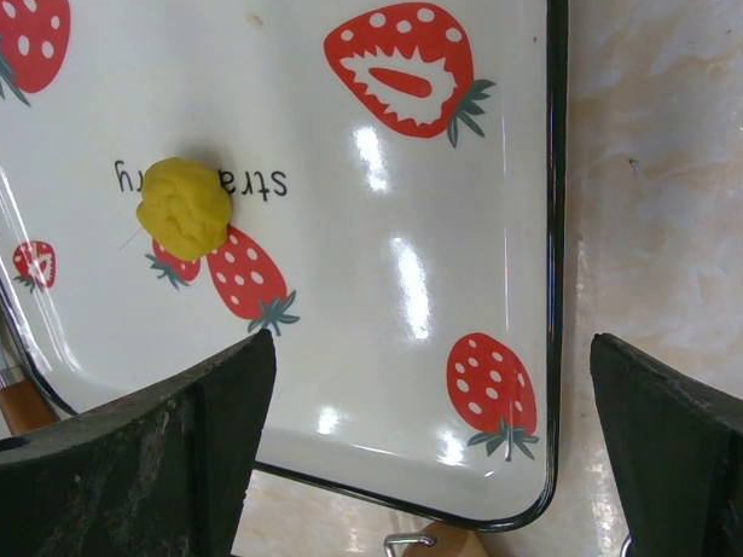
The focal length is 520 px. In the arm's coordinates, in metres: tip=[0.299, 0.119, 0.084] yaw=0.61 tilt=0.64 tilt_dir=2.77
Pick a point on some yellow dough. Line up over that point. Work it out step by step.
Yellow dough: at (184, 212)
Spot straight below the gripper: (497, 270)
Gap right in the image ≈ -0.131 m
Gap up in the image ≈ 0.016 m
Image right, in the arm's axes = (cos(yaw), sin(yaw)) = (cos(0.61), sin(0.61)) = (0.820, 0.573)
Image up, in the arm's axes = (-sin(yaw), cos(yaw)) = (-0.573, 0.820)
Move = gap right × image right + gap up × image up = -0.131 × (0.820, 0.573) + 0.016 × (-0.573, 0.820) = (-0.117, -0.062) m
Target = tip + move = (0.299, 0.119) + (-0.117, -0.062) = (0.182, 0.057) m
Distance to move = √((-0.117)² + (-0.062)²) = 0.132 m
Lined up already (within 0.02 m)? 0.132 ≥ 0.02, so no
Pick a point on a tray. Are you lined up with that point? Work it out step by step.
Tray: at (361, 92)
Spot straight below the gripper: (497, 270)
Gap right in the image ≈ -0.055 m
Gap up in the image ≈ 0.065 m
Image right, in the arm's axes = (cos(yaw), sin(yaw)) = (cos(0.61), sin(0.61)) = (0.820, 0.573)
Image up, in the arm's axes = (-sin(yaw), cos(yaw)) = (-0.573, 0.820)
Move = gap right × image right + gap up × image up = -0.055 × (0.820, 0.573) + 0.065 × (-0.573, 0.820) = (-0.082, 0.022) m
Target = tip + move = (0.299, 0.119) + (-0.082, 0.022) = (0.217, 0.141) m
Distance to move = √((-0.082)² + 0.022²) = 0.085 m
Lined up (within 0.02 m)? 0.085 ≥ 0.02, so no
